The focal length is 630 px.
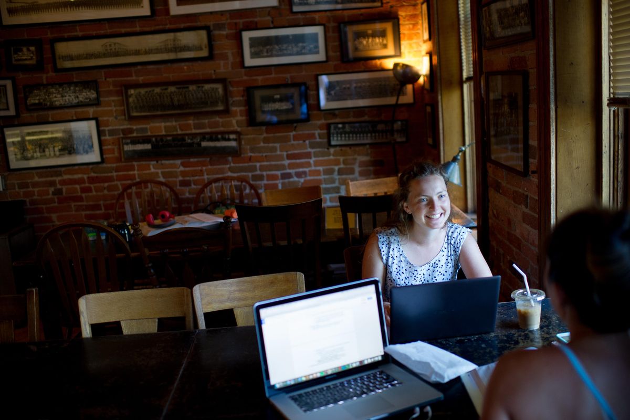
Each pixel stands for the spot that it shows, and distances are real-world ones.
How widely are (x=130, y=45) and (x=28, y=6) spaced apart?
2.72ft

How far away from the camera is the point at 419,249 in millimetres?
2375

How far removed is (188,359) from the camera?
74.2 inches

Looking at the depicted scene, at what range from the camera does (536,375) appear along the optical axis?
3.63 ft

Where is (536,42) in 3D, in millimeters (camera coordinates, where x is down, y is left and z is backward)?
(-635, -840, -2391)

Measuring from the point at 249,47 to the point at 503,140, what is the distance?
267 centimetres

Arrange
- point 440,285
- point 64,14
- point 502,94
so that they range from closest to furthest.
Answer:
point 440,285, point 502,94, point 64,14

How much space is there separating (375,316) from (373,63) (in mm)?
3671

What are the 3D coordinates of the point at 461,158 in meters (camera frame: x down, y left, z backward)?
(-0.36, -1.03, -4.41)

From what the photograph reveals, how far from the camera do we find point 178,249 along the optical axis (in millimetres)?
3127

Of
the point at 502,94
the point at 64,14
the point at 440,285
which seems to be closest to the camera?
the point at 440,285

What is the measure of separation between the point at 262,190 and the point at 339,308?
364 cm

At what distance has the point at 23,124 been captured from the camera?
5055 mm

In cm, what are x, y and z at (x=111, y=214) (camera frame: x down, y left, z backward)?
(4, 169, -523)

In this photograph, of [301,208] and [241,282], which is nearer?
[241,282]

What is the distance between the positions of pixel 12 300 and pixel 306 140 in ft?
10.4

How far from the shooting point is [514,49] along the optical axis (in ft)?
8.79

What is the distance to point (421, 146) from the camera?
519 centimetres

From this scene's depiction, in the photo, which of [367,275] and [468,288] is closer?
[468,288]

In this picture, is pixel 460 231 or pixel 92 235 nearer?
pixel 460 231

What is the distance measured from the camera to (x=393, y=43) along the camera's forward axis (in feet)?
16.4

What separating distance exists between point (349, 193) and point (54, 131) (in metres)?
2.57

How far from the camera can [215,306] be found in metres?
2.24
